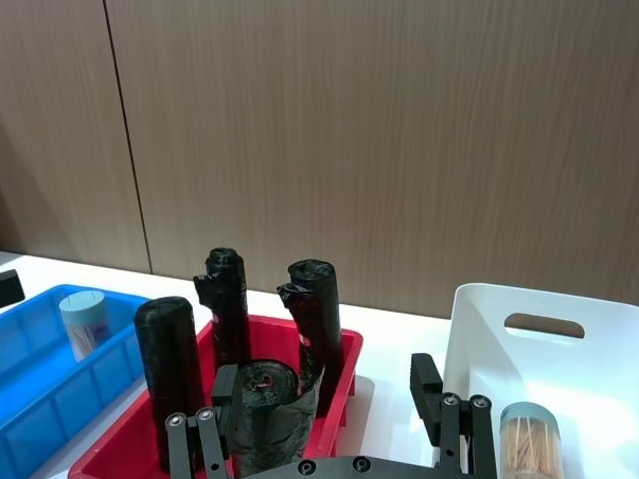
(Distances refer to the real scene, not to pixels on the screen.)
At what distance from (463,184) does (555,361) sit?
236 millimetres

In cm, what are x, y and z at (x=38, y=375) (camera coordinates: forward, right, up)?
(49.7, -34.0, -16.5)

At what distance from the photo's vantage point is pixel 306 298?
38.7cm

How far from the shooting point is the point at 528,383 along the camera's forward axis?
1.562 ft

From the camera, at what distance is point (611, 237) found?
20.29 inches

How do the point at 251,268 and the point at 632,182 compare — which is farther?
the point at 251,268

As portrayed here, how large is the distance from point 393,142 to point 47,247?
701mm

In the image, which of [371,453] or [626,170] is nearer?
[371,453]

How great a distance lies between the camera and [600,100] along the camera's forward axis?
0.469 meters

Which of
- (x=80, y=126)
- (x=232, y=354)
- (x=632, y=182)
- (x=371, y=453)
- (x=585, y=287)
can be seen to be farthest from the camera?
(x=80, y=126)

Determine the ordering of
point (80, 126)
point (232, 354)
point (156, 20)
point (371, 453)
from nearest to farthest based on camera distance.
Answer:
1. point (371, 453)
2. point (232, 354)
3. point (156, 20)
4. point (80, 126)

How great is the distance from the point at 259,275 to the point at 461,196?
33.9cm

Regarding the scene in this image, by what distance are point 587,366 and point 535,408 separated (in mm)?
118

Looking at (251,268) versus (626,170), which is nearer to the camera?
(626,170)

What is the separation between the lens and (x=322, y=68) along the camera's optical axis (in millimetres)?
545

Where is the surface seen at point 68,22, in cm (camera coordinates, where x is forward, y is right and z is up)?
(62.1, -37.9, 32.7)

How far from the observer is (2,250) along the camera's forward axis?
2.785 feet

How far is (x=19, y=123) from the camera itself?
717 mm

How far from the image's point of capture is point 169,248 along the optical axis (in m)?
0.726

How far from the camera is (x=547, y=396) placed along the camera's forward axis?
461 millimetres

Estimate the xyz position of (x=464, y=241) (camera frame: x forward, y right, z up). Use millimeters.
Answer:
(572, 198, -2)

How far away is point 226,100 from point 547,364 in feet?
1.754

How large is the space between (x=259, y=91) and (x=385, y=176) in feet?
0.695
